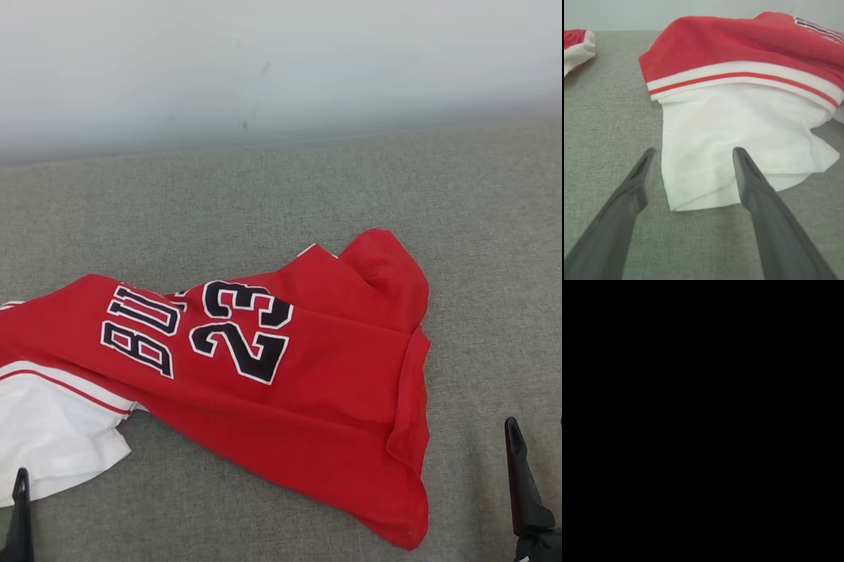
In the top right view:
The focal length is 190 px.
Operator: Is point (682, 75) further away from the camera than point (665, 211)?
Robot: yes
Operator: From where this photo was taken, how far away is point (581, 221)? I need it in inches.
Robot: 4.4
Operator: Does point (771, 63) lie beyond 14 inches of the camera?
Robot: no
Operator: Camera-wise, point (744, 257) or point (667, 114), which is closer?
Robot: point (744, 257)
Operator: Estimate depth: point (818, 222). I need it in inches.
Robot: 4.8
